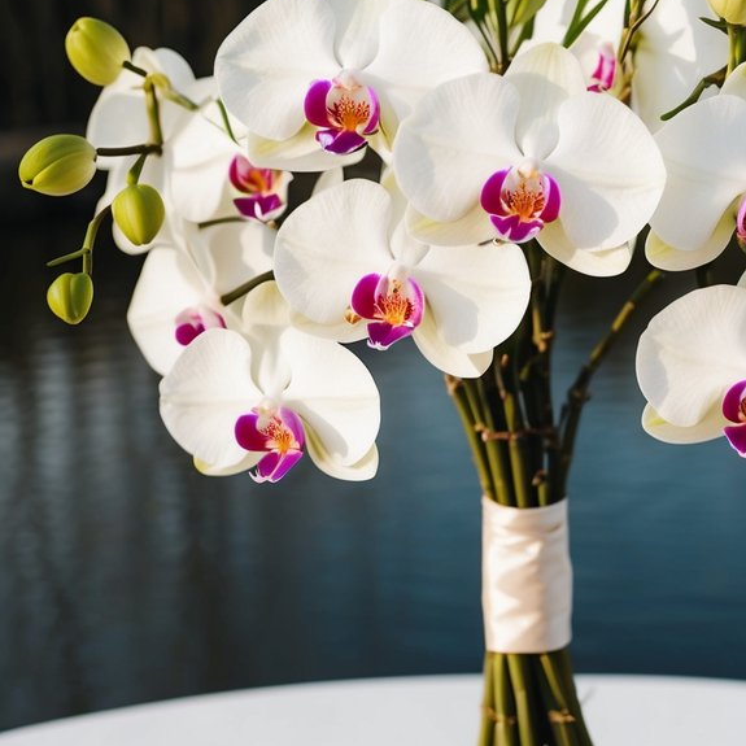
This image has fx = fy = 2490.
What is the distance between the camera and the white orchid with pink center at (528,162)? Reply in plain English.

The depth of the white orchid with pink center at (528,162) is 85.5 cm.

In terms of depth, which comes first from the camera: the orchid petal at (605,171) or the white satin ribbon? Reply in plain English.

Of the two, the orchid petal at (605,171) and the white satin ribbon, the one nearest the camera is the orchid petal.

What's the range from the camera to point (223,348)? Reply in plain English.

The distance between the lens and point (223,348) is 93.8 cm.

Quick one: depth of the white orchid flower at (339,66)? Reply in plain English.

Looking through the camera, the white orchid flower at (339,66) is about 88.6 cm away.

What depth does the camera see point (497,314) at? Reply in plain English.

As far as I can tell, point (497,314) is 87.7 cm from the camera.

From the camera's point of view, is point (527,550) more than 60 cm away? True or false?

True

